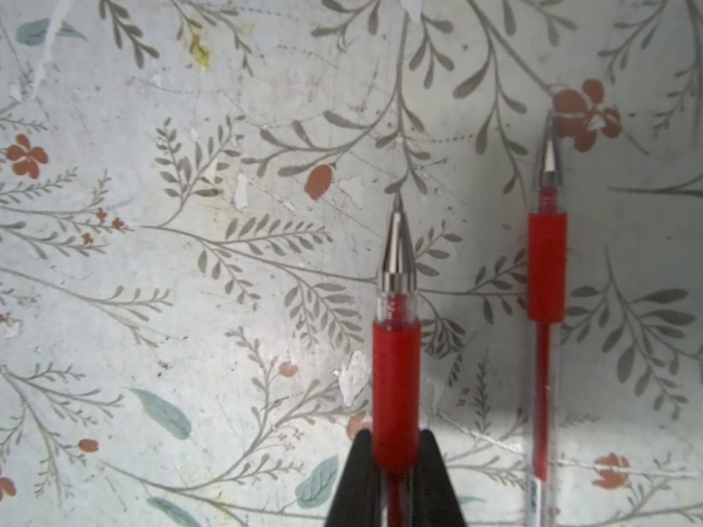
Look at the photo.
Q: Would you say the spot at pixel column 631, row 131 is behind the spot at pixel column 357, row 424, depth-wise, from the camera's view?
A: Nope
Q: What's the depth to the spot at pixel column 132, row 20, in cm?
A: 12.1 cm
Q: Compute the depth difference, the spot at pixel column 170, row 219 minus the spot at pixel column 553, row 366. Use cm.
A: 2.4 cm
Q: What distance separates the spot at pixel column 553, row 366 from the spot at pixel column 132, row 20, in cm?
A: 16.6 cm
Q: What's the depth of the spot at pixel column 370, row 281 in this frame, in cm?
A: 11.8 cm
